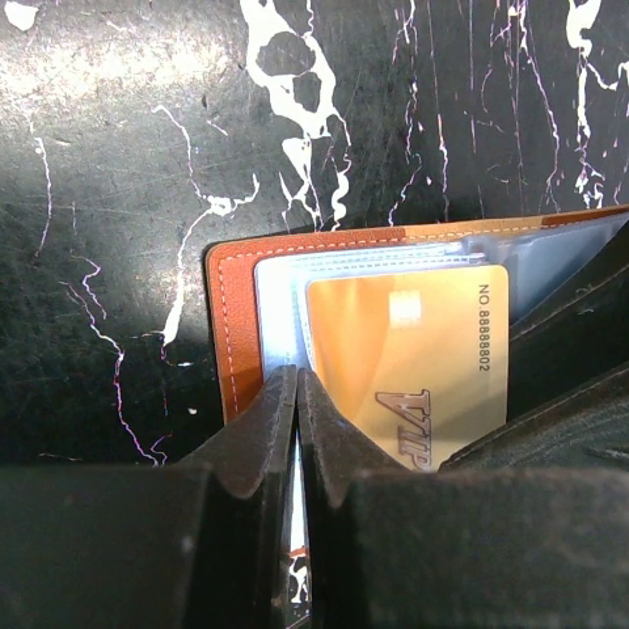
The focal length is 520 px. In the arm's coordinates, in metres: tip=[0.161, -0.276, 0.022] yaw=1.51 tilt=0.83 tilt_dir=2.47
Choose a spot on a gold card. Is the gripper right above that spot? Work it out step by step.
Gold card: at (409, 346)
Spot straight below the gripper: (281, 373)
Offset right in the picture ≈ 0.024 m
Offset up in the picture ≈ 0.012 m
Picture right, in the arm's axes = (cos(yaw), sin(yaw)) = (cos(1.51), sin(1.51)) = (0.061, 0.998)
Picture up, in the arm's axes = (-sin(yaw), cos(yaw)) = (-0.998, 0.061)
Move = offset right × picture right + offset up × picture up = 0.024 × (0.061, 0.998) + 0.012 × (-0.998, 0.061) = (-0.011, 0.025) m
Target = tip + move = (0.161, -0.276) + (-0.011, 0.025) = (0.150, -0.251) m
Distance to move = √((-0.011)² + 0.025²) = 0.027 m
Lined up (within 0.02 m)? 0.027 ≥ 0.02, so no
